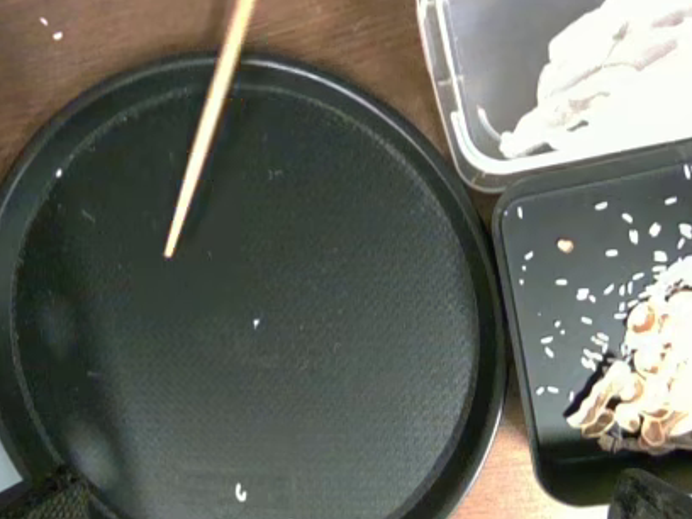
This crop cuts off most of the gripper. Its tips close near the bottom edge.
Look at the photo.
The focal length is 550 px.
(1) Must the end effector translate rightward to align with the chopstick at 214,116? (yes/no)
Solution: no
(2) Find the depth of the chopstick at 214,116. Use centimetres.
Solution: 35.5 centimeters
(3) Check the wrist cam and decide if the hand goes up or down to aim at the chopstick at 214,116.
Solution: up
